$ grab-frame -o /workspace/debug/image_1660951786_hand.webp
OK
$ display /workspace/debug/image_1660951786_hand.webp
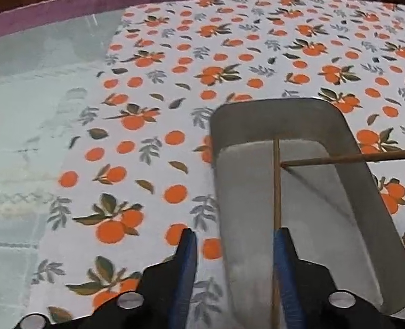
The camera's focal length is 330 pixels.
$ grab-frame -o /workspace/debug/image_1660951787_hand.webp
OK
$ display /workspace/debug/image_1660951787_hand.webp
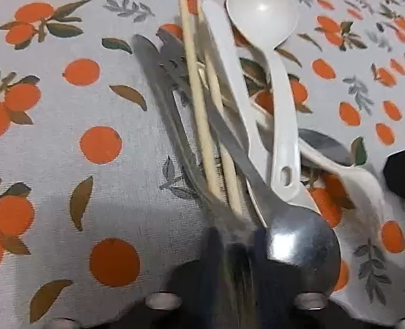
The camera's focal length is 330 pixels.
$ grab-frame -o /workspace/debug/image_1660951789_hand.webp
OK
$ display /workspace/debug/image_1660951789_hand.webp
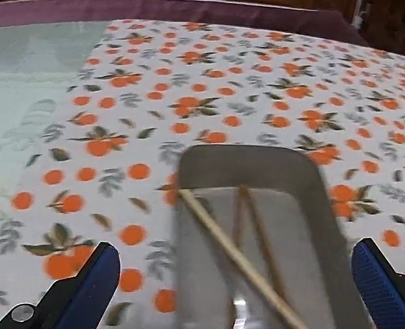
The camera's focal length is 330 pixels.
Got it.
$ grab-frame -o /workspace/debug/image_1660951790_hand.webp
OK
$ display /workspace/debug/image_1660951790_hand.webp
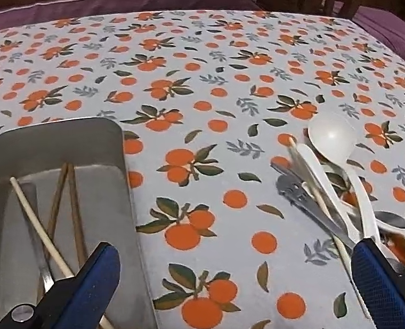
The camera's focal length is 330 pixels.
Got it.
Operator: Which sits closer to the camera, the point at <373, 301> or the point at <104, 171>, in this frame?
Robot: the point at <373, 301>
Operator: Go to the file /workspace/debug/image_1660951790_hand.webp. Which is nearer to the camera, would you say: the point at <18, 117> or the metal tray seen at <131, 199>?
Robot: That would be the metal tray seen at <131, 199>.
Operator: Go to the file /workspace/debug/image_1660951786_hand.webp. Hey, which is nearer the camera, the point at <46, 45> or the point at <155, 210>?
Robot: Looks like the point at <155, 210>.
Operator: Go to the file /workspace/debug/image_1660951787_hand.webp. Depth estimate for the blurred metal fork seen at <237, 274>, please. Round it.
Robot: 0.13 metres from the camera.
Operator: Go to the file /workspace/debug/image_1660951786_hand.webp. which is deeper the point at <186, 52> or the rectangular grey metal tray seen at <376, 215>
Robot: Probably the point at <186, 52>.
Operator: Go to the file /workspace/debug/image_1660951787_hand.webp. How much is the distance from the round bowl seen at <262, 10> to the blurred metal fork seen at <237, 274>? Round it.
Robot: Around 0.18 metres.
